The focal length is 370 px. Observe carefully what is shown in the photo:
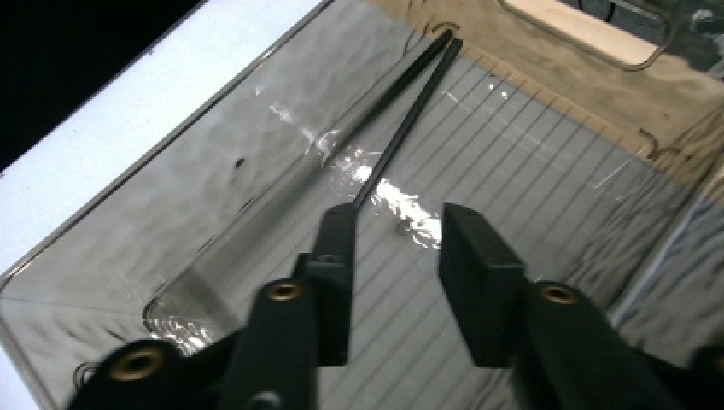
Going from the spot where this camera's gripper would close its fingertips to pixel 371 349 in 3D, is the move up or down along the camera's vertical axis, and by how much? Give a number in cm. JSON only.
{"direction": "down", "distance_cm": 6.2}

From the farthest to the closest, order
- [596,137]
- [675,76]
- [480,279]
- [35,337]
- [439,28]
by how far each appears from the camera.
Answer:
[439,28], [596,137], [675,76], [35,337], [480,279]

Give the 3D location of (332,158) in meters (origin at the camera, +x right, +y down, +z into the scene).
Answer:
(-0.017, -0.027, 0.214)

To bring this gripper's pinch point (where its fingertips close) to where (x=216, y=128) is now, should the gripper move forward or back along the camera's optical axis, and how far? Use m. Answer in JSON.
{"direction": "forward", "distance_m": 0.047}

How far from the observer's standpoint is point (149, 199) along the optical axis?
156mm

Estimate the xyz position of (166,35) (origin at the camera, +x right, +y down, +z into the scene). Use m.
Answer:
(-0.143, -0.125, 0.270)

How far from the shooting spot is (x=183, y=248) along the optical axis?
0.19 metres

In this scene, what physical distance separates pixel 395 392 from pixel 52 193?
0.782ft

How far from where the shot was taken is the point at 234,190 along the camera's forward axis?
0.19 m

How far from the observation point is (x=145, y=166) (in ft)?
0.47

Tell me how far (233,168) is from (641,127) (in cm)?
21.4

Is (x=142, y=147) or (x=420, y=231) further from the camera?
(x=142, y=147)

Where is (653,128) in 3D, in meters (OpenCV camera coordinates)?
(0.152, -0.040, 0.193)

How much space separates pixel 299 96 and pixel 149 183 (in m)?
0.08

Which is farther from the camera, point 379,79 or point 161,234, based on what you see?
point 379,79

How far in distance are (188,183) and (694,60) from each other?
22.7 cm

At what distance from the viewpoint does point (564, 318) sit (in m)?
0.06

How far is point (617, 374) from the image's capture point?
49mm

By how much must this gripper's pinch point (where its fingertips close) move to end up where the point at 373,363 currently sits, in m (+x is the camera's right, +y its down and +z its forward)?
(-0.003, 0.068, 0.063)

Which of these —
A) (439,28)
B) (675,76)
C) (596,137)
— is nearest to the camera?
(675,76)

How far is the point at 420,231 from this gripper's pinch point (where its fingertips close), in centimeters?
8.5

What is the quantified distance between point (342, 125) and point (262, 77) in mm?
68

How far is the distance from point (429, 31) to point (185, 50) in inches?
6.72

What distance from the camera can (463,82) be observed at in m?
0.22

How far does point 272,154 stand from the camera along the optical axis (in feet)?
0.65

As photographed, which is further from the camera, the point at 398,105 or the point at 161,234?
the point at 398,105

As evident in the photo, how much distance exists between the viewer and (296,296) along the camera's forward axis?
69 millimetres
